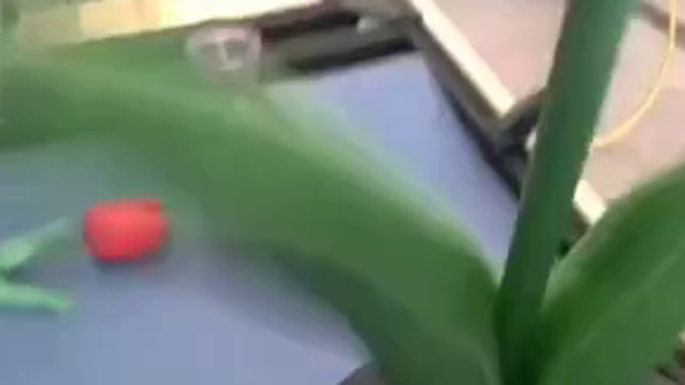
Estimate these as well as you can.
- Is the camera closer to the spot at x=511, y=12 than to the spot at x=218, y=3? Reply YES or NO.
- NO
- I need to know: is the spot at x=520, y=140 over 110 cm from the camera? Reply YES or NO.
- NO
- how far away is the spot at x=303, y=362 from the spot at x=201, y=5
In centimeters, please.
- 37.6 cm
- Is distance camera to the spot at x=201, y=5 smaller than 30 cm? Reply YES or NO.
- NO
